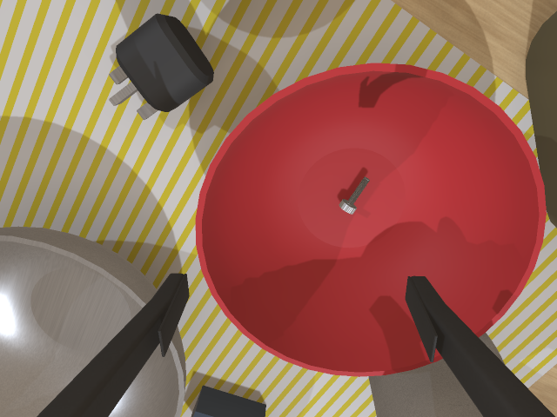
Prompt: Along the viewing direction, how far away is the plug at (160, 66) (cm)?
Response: Roughly 18.6 cm from the viewpoint.

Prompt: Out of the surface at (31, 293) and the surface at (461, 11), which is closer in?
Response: That would be the surface at (461, 11).

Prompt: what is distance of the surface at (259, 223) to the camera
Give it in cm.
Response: 23.6 cm, roughly.

